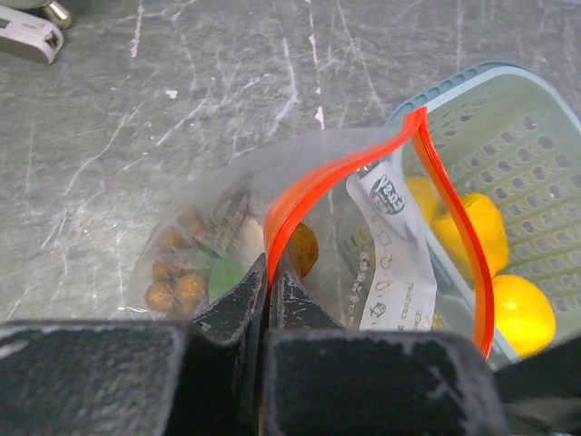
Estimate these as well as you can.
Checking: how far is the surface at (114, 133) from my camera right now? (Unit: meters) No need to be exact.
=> The surface at (114, 133) sits about 0.38 m away.
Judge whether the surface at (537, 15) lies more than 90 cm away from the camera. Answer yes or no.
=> No.
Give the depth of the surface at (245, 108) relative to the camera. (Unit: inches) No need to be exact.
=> Somewhere near 17 in.
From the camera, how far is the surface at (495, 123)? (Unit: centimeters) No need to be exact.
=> I'd say 34 cm.
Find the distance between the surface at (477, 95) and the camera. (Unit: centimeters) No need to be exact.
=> 29 cm from the camera.
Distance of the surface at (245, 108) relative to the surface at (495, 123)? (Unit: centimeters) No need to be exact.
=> About 27 cm, straight-line.
